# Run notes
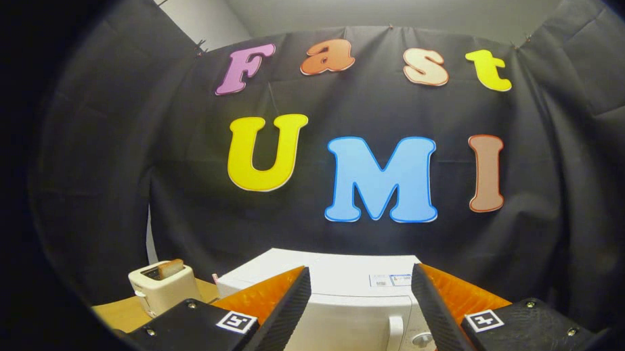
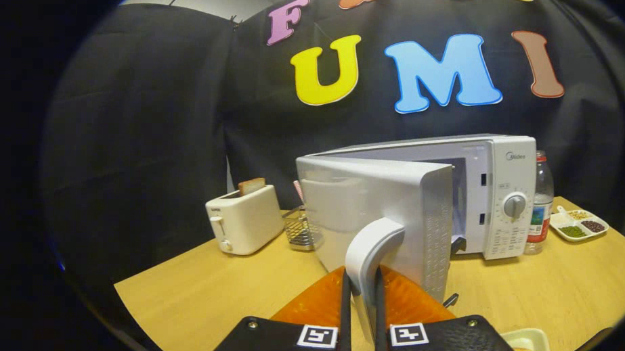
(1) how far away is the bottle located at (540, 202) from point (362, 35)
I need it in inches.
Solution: ~31.9 inches
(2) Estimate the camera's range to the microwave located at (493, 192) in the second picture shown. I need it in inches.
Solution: ~9.5 inches
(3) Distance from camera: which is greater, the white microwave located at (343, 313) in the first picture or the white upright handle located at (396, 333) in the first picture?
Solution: the white microwave
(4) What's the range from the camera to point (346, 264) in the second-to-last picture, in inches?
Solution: ~18.7 inches
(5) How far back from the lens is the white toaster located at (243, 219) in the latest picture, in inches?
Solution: ~20.5 inches
